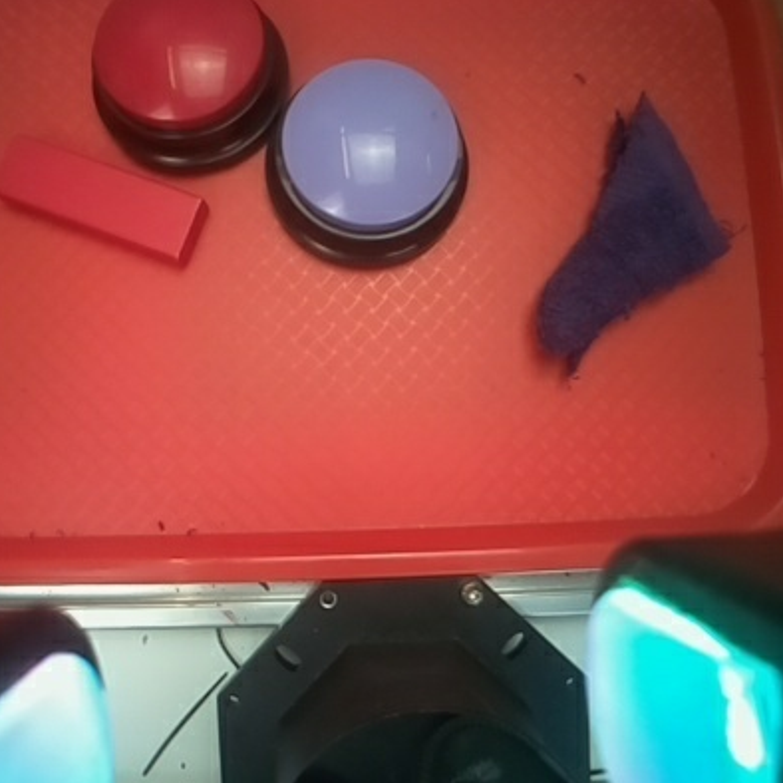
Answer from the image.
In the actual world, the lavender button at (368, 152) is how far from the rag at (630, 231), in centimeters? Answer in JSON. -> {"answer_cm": 11.9}
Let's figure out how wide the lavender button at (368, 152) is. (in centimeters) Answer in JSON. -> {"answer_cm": 7.7}
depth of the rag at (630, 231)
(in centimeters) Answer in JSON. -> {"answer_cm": 28.1}
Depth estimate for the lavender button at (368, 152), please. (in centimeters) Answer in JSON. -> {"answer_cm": 26.2}
